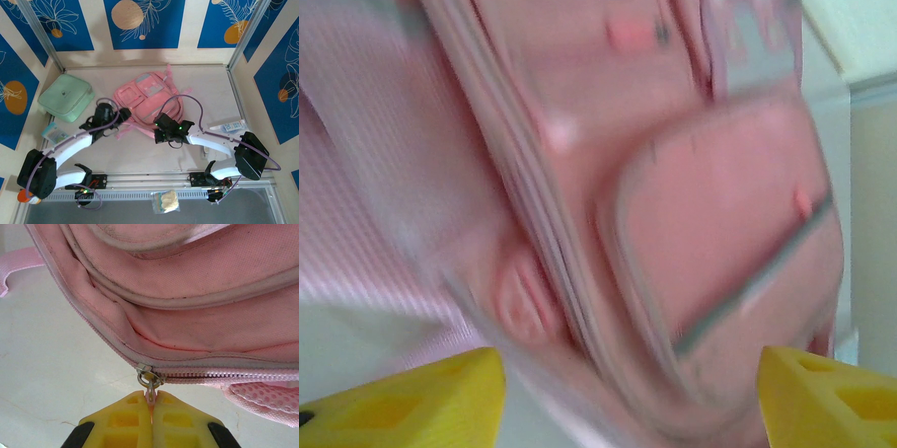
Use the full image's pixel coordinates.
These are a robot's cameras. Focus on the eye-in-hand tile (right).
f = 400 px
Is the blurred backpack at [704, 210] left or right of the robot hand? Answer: right
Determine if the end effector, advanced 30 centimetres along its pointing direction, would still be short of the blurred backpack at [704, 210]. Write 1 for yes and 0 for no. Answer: 0
